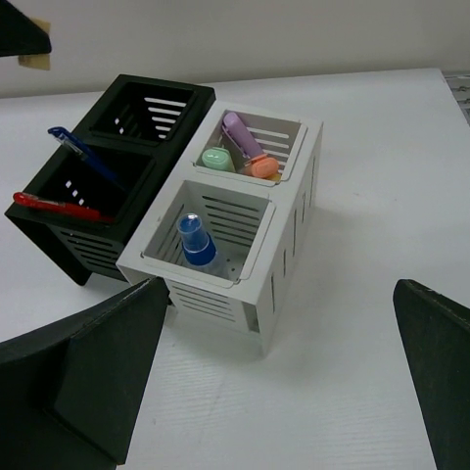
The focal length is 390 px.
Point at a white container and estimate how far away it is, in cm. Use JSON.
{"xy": [279, 206], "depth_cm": 29.3}
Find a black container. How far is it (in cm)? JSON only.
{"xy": [140, 126], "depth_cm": 42.1}
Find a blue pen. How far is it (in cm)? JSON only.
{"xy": [62, 134], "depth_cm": 31.7}
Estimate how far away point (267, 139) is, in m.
0.37
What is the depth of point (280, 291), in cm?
34.4
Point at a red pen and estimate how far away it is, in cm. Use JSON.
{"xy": [24, 200], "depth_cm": 29.1}
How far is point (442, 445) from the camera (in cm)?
10.5
